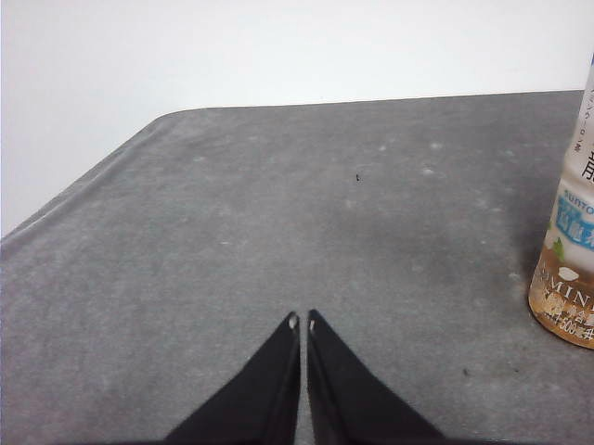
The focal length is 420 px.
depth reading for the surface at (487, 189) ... 41 centimeters
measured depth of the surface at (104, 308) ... 32 centimeters
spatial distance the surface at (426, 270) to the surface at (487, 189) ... 14 centimeters
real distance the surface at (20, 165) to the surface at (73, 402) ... 72 centimeters
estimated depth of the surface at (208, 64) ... 68 centimeters
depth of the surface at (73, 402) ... 25 centimeters
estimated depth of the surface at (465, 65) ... 63 centimeters
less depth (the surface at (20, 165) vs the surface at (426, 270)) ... the surface at (426, 270)
